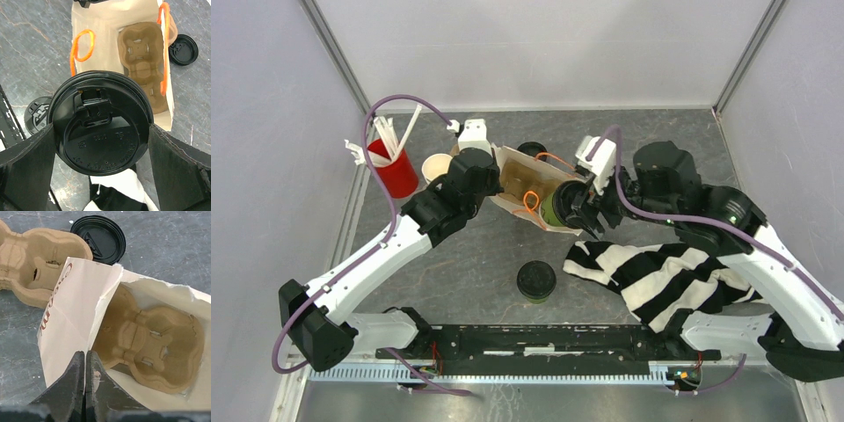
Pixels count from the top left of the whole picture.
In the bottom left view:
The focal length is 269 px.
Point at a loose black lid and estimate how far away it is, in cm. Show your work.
Location: (100, 237)
Edges: (84, 216), (119, 259)
Apparent size = √((119 − 84)² + (259 − 216)²) = 55 px
Actual size ≈ 9.2 cm
Depth = focal length × actual size / apparent size = 269 × 9.2 / 55 = 45.0 cm
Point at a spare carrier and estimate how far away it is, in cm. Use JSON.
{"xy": [2, 252], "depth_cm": 34.4}
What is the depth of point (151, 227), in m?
0.49
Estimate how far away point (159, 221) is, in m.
0.49
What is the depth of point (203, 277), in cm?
47.9
